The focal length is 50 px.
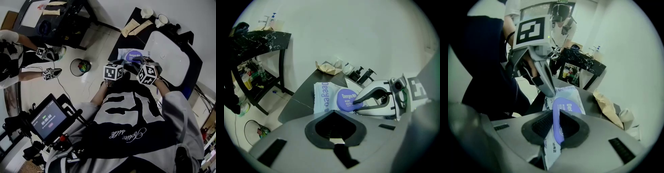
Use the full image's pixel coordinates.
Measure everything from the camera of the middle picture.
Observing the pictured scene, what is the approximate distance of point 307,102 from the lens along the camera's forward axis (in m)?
0.098

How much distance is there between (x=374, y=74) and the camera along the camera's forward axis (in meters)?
0.470

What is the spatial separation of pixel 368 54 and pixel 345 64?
250 millimetres

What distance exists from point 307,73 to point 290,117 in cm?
51.4

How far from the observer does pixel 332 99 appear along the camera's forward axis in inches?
4.38

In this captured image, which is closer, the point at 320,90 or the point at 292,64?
the point at 320,90

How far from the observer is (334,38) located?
310mm

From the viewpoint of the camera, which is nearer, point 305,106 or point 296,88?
point 305,106

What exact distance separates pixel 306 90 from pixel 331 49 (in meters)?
0.400

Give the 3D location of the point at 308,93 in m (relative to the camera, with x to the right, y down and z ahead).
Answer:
(-0.057, 0.018, 0.117)

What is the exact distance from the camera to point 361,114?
10.2 centimetres

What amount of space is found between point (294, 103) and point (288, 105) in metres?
0.012

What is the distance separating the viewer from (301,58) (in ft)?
1.341

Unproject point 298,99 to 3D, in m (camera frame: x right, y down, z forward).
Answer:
(-0.071, 0.028, 0.092)

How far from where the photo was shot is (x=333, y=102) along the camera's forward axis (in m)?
0.109

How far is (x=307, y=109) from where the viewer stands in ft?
0.294

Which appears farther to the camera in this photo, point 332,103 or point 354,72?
point 354,72
